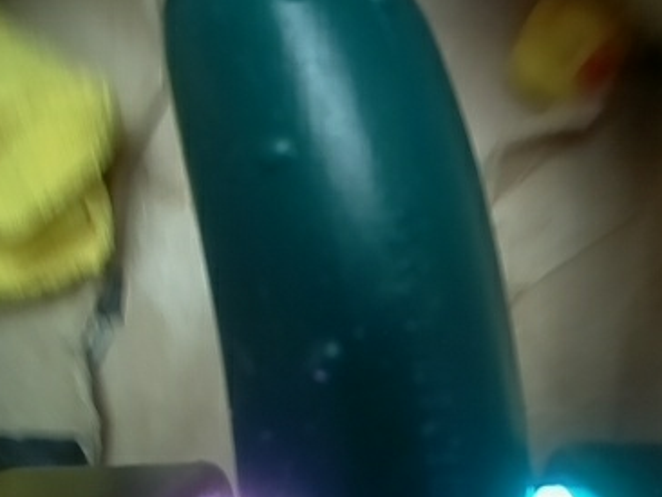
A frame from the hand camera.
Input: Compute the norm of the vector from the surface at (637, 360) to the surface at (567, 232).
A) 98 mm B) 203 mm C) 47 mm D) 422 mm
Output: C)
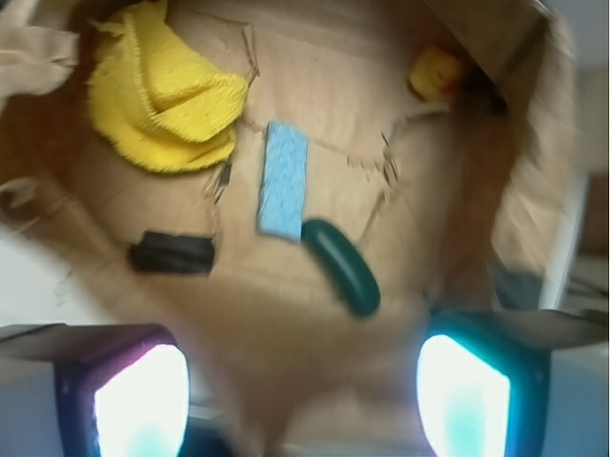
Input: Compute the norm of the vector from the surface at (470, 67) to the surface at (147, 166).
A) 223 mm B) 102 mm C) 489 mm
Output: A)
